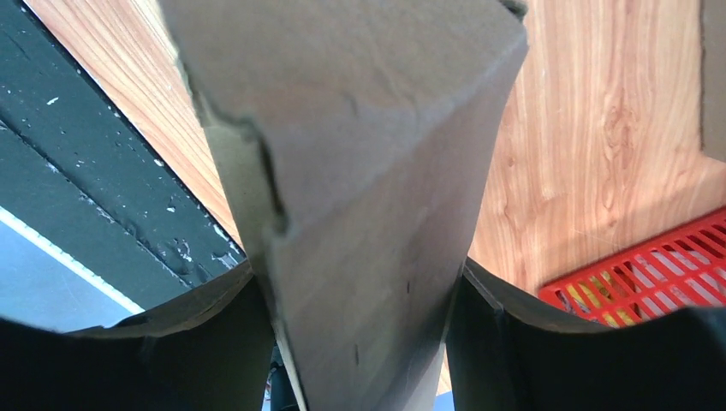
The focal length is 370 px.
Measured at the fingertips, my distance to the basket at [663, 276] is 43.2 centimetres.
